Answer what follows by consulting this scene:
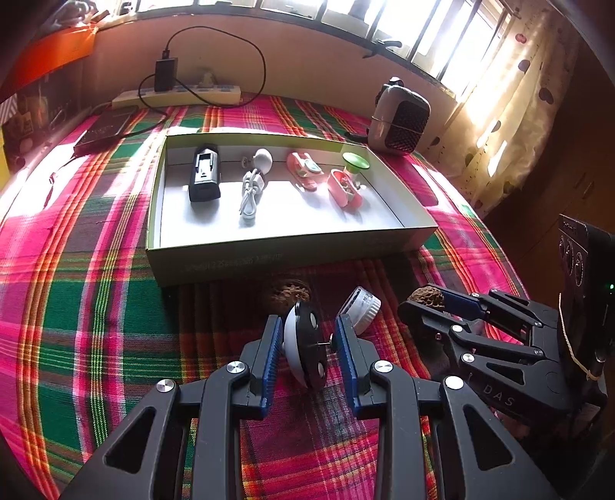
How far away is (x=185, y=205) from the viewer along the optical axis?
17.4 cm

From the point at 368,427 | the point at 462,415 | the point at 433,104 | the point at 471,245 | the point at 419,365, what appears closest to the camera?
the point at 462,415

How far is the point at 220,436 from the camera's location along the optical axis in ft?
0.154

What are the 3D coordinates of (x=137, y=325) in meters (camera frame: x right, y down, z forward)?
(-0.102, 0.038, 0.111)

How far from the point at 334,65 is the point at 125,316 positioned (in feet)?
2.053

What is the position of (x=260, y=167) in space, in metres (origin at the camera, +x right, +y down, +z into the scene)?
(-0.045, -0.091, 0.214)

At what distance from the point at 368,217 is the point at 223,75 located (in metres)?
0.471

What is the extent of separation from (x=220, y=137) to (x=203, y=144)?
1.8 centimetres

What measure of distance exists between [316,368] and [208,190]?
6.06 inches

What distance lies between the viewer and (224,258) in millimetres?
131

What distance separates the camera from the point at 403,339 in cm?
16.2

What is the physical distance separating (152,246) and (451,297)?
214mm

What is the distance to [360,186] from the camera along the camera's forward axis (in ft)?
0.905

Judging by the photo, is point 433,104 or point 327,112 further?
point 433,104

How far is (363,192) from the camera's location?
0.880 ft

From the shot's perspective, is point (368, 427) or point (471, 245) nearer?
point (368, 427)

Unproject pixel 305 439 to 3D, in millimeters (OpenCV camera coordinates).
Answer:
(-1, 97, 103)

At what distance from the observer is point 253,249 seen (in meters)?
0.134

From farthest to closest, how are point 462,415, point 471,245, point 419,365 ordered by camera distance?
point 471,245 → point 419,365 → point 462,415

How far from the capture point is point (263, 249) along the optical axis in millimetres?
138

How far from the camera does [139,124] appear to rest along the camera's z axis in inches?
9.65

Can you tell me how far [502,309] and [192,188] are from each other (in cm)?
26.4
